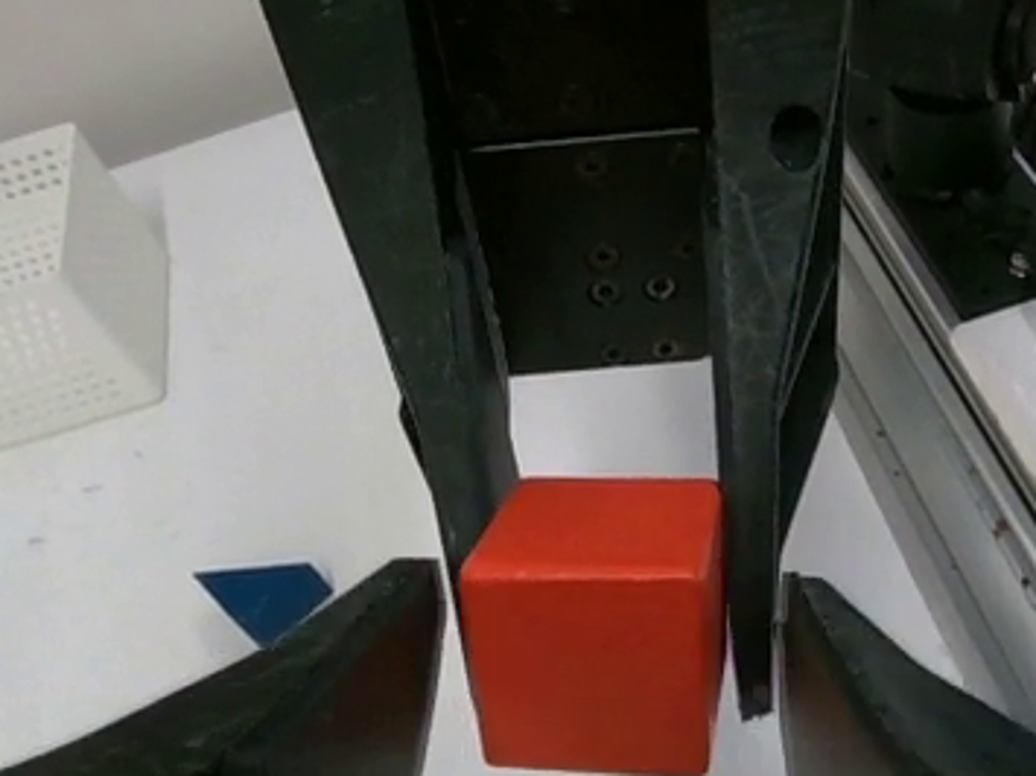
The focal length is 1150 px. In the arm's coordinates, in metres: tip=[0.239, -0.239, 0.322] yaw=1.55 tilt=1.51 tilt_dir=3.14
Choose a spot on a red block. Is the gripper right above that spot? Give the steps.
Red block: at (593, 593)
Going straight down, the gripper lands at: (601, 602)
Offset right in the picture ≈ 0.002 m
Offset up in the picture ≈ -0.005 m
Picture right, in the arm's axes = (cos(yaw), sin(yaw)) = (cos(1.55), sin(1.55)) = (0.021, 1.000)
Picture up, in the arm's axes = (-sin(yaw), cos(yaw)) = (-1.000, 0.021)
Move = offset right × picture right + offset up × picture up = 0.002 × (0.021, 1.000) + (-0.005) × (-1.000, 0.021) = (0.005, 0.002) m
New position = tip + move = (0.239, -0.239) + (0.005, 0.002) = (0.244, -0.237) m
Distance to move = √(0.005² + 0.002²) = 0.005 m
Lined up (within 0.02 m)? 0.005 < 0.02, so yes
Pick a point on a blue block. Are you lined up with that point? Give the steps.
Blue block: at (269, 602)
Going straight down, the gripper lands at: (601, 602)
Offset right in the picture ≈ -0.222 m
Offset up in the picture ≈ 0.172 m
Picture right, in the arm's axes = (cos(yaw), sin(yaw)) = (cos(1.55), sin(1.55)) = (0.021, 1.000)
Picture up, in the arm's axes = (-sin(yaw), cos(yaw)) = (-1.000, 0.021)
Move = offset right × picture right + offset up × picture up = -0.222 × (0.021, 1.000) + 0.172 × (-1.000, 0.021) = (-0.177, -0.218) m
New position = tip + move = (0.239, -0.239) + (-0.177, -0.218) = (0.062, -0.457) m
Distance to move = √((-0.177)² + (-0.218)²) = 0.281 m
Lined up (within 0.02 m)? 0.281 ≥ 0.02, so no
